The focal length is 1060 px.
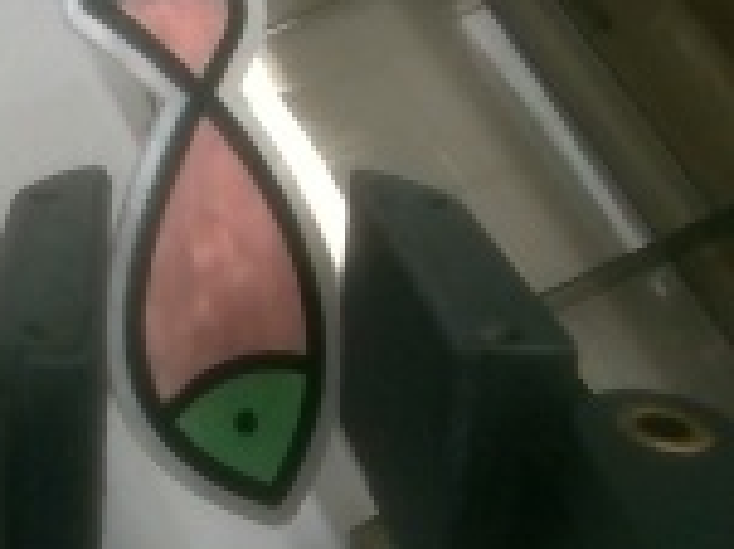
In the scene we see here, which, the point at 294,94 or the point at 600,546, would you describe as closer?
the point at 600,546

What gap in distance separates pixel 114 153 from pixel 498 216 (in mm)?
71

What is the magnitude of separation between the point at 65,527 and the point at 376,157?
0.136 m

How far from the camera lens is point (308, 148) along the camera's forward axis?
199 mm

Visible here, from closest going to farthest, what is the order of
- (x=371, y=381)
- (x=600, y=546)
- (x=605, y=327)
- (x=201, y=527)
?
1. (x=600, y=546)
2. (x=371, y=381)
3. (x=201, y=527)
4. (x=605, y=327)

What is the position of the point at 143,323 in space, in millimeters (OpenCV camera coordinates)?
(-19, 4, 89)

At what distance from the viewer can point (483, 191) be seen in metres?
0.201

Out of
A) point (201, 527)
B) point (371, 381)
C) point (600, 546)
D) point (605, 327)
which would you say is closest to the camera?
point (600, 546)

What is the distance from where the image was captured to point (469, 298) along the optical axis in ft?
0.264

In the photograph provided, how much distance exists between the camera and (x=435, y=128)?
0.205 metres

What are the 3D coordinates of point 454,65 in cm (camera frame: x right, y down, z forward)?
(1.6, -4.1, 21.1)

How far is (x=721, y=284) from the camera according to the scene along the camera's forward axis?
202mm

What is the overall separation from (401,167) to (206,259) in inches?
4.49

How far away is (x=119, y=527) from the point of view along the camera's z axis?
0.551ft

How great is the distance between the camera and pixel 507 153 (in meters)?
0.206

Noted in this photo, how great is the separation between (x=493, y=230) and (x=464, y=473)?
0.125 m

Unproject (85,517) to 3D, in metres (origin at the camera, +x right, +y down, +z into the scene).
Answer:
(-0.020, 0.017, 0.073)

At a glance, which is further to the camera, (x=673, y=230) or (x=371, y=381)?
(x=673, y=230)

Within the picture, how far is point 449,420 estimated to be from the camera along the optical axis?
0.077 metres

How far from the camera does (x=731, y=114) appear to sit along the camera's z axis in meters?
0.216

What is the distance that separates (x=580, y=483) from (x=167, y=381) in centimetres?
3.5

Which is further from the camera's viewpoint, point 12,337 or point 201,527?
point 201,527

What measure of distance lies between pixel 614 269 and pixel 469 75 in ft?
0.148
